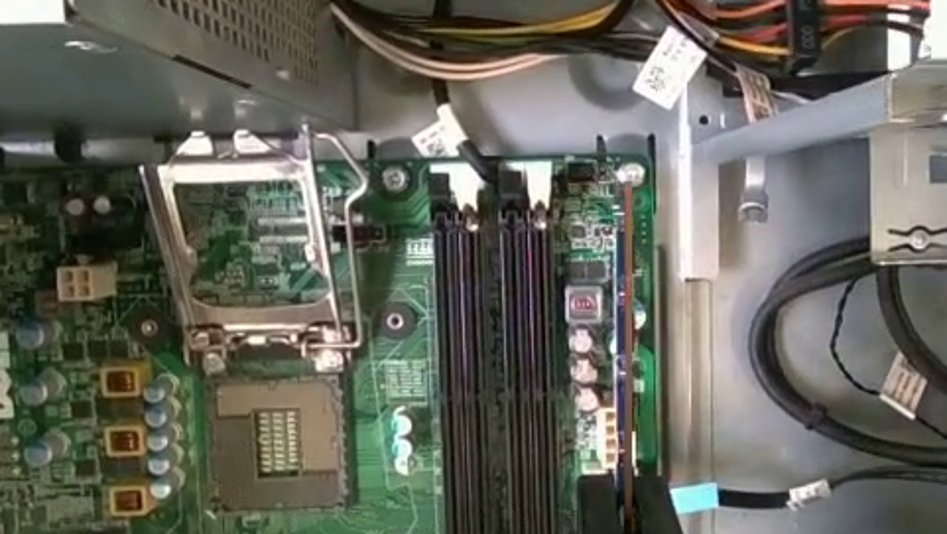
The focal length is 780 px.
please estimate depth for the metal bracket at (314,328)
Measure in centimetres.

23.2 cm

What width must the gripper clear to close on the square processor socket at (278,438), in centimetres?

4.0 cm

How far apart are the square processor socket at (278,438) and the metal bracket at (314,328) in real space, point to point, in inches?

1.5 in

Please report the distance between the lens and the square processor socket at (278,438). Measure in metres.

0.239 m

